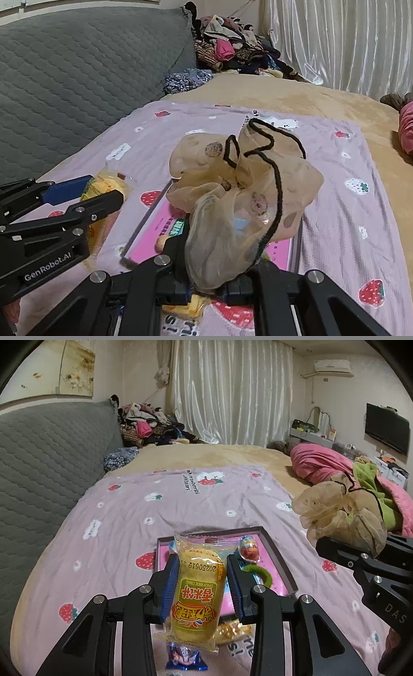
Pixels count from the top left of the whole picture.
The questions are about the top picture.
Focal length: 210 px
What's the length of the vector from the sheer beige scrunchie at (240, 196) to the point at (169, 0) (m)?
2.057
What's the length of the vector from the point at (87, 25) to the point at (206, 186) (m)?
1.002
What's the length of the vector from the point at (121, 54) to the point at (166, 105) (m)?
0.369
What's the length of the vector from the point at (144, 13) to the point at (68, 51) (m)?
0.707
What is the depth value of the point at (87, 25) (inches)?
25.7
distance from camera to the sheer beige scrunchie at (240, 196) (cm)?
8.5
